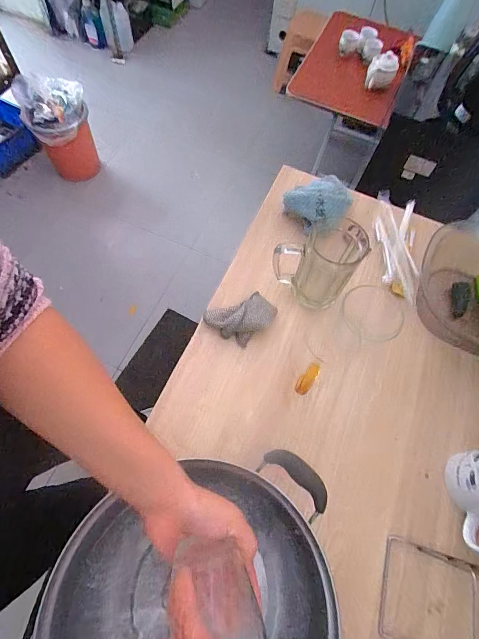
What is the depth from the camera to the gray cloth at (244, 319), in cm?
49.9
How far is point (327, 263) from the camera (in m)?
0.447
